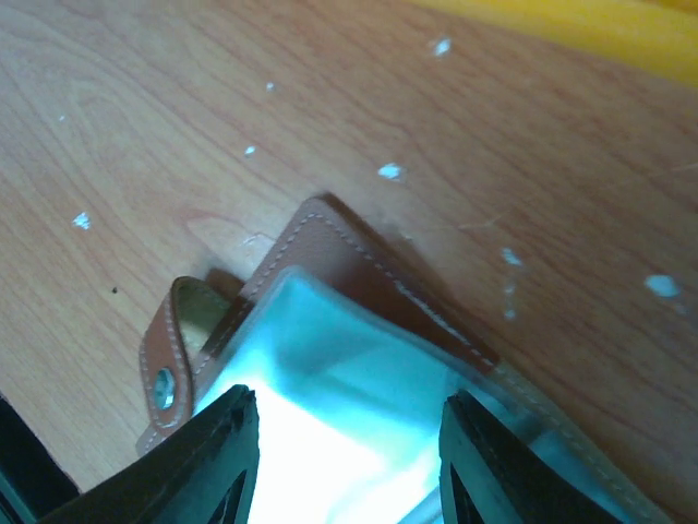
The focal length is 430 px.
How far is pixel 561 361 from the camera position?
8.8cm

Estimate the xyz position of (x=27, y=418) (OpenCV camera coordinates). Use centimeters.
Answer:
(-13.2, 6.5, 17.3)

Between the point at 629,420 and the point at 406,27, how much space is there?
0.305ft

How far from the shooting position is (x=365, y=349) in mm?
99

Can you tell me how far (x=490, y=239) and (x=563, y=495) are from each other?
0.050 metres

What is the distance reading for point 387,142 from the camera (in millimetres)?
96

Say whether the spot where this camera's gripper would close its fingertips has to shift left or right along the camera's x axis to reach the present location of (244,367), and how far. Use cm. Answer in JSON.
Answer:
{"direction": "left", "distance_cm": 2.8}

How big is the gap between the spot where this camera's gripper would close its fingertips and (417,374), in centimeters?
1.6

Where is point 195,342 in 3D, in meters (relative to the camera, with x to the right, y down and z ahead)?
(-0.042, 0.022, 0.116)

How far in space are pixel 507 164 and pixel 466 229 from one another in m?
0.016

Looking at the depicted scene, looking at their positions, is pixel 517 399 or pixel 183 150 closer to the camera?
pixel 517 399

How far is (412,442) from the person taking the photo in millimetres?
100

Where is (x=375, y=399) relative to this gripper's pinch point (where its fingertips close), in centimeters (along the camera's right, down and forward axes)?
(0.5, 0.0, 0.4)

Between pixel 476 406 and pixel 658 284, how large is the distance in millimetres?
41

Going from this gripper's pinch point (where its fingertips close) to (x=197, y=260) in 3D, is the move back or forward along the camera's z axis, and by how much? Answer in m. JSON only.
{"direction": "forward", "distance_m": 0.028}

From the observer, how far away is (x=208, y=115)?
11.4 centimetres

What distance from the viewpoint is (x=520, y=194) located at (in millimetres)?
86

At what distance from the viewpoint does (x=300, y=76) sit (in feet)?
0.333

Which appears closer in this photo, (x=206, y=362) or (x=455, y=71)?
(x=455, y=71)

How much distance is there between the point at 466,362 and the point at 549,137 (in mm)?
50

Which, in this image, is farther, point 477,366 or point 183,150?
point 183,150

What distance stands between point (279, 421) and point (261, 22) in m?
0.099

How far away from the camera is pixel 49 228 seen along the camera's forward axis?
148 mm

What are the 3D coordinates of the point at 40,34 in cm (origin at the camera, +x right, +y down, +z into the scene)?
(-9.8, -7.2, 13.4)

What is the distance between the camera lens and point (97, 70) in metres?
0.127
